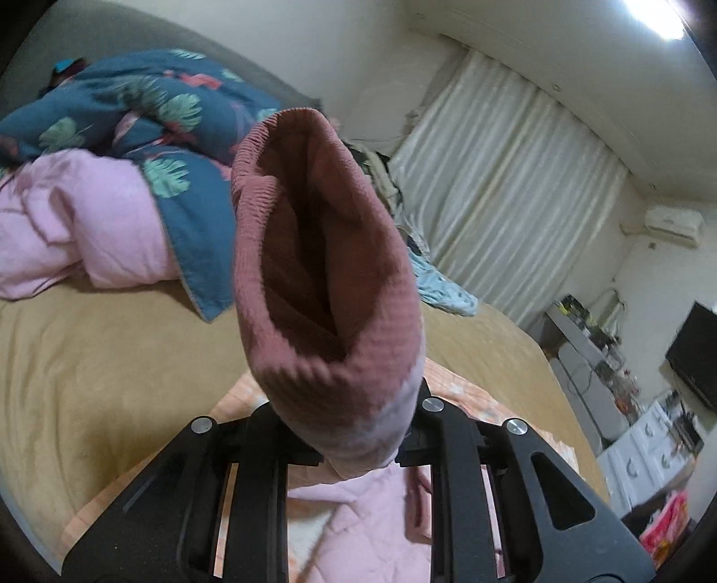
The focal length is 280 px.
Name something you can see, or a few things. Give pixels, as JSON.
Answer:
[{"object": "ribbed rose cuff", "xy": [323, 278]}]

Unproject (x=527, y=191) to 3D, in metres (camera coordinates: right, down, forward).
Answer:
(1.665, -0.924, 2.233)

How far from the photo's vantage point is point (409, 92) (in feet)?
7.729

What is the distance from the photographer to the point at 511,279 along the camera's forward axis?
8.296ft

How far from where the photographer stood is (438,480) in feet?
0.168

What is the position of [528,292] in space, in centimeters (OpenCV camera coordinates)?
(178.3, 7.2, 250.9)

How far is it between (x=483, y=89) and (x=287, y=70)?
1.912 meters

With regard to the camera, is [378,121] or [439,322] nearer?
[439,322]

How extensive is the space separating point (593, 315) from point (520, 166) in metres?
1.745

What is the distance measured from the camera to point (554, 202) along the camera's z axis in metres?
2.172

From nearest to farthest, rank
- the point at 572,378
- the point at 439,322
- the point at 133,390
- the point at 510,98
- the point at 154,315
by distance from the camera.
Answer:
the point at 133,390 → the point at 154,315 → the point at 439,322 → the point at 572,378 → the point at 510,98

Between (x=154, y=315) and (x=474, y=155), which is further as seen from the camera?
(x=474, y=155)

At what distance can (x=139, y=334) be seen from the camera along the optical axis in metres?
0.336

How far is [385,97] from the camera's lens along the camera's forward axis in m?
2.440

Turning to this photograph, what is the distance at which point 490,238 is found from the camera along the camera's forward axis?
2484mm

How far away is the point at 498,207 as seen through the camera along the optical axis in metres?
2.376

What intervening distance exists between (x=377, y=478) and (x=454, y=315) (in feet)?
3.111

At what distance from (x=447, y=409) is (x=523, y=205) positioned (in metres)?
2.855
